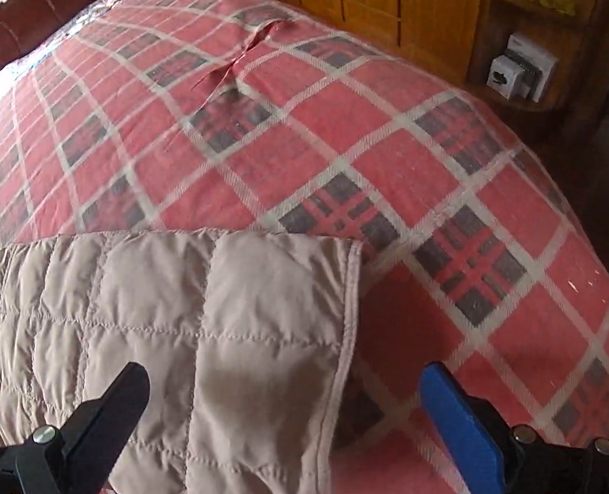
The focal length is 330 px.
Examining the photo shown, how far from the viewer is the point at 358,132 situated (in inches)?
6.64

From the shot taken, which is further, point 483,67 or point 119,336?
point 483,67

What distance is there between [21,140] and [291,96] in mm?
282

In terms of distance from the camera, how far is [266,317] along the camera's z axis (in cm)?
12.4

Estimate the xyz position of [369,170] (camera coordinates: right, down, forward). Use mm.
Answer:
(32, -38, 159)

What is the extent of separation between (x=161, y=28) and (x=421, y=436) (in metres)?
0.39

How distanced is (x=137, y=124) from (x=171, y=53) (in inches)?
3.52

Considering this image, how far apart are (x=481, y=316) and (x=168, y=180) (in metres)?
0.17

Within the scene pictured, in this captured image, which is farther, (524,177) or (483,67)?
(483,67)

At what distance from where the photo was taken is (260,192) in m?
0.16

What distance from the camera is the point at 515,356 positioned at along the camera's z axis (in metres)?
0.11

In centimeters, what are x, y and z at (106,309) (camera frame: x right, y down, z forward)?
(-9.3, 2.8, 13.3)

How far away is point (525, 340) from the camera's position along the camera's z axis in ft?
0.38

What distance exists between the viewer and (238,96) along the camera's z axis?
0.20 meters

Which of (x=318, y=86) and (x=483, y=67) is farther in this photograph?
(x=483, y=67)

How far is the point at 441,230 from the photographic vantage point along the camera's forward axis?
142 millimetres

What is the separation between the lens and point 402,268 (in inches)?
5.43

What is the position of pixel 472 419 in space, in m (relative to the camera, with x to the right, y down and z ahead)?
(0.045, 0.044, 0.070)

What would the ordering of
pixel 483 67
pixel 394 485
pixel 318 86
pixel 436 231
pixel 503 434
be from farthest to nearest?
pixel 483 67 > pixel 318 86 > pixel 436 231 > pixel 394 485 > pixel 503 434

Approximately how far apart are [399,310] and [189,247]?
9.5 cm

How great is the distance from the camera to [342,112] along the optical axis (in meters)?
0.18

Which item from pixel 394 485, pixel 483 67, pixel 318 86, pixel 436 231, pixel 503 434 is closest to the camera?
pixel 503 434

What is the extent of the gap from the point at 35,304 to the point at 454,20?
4.432ft
